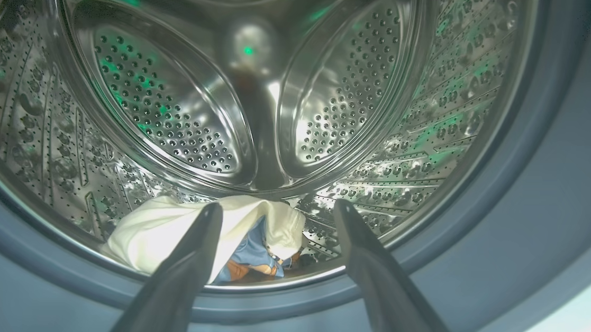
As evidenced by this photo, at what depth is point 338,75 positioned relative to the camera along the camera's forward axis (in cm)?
42.7

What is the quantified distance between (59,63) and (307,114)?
1.170 feet

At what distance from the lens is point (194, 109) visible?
1.351ft

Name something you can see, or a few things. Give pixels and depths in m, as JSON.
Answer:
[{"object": "cream garment", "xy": [143, 227], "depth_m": 0.178}, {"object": "drum", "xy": [169, 108], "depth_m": 0.410}]

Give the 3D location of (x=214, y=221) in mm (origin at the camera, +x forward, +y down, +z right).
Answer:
(92, 20, -29)

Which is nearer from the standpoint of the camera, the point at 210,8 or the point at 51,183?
the point at 51,183

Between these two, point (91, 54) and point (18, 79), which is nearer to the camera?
point (18, 79)

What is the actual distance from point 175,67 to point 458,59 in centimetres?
38.6

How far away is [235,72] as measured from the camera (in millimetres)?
382

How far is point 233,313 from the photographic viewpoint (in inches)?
7.24

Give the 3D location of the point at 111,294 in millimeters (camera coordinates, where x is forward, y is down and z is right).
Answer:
(157, 84, -120)

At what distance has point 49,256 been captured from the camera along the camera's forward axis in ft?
0.474

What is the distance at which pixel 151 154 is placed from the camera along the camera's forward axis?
0.431 meters

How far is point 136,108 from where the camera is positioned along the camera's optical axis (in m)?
0.402

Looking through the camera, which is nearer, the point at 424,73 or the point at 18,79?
the point at 18,79

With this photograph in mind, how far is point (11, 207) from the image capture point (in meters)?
0.138

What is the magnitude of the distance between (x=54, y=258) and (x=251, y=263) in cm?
13.8

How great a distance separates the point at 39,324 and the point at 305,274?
175 mm
